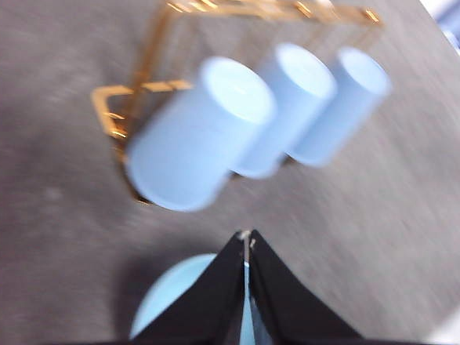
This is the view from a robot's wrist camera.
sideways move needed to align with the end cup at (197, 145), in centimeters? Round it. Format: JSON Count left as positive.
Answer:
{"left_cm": 3}
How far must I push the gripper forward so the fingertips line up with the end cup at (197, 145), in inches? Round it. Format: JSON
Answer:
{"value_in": 5}
